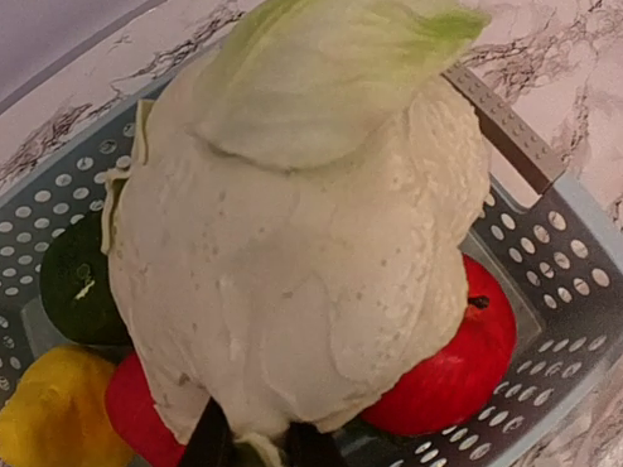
Suppose the red apple at (453, 367) is centered in the frame; which way should the camera turn to center the cauliflower at (286, 249) instead, left or right?
Answer: left
If you cropped inward from the left edge of this photo, which would be cut off first, the cauliflower at (286, 249) or the yellow lemon at (56, 417)?
Answer: the yellow lemon
Suppose a light puff of air blows the yellow lemon at (56, 417) slightly toward the camera's left. Do the yellow lemon at (56, 417) and the red apple at (453, 367) end up closer together or further apart?
Answer: further apart
To push the basket at (590, 285) off the nearer of the photo's left and right edges, which side of it do I poke, right or left?
Answer: left
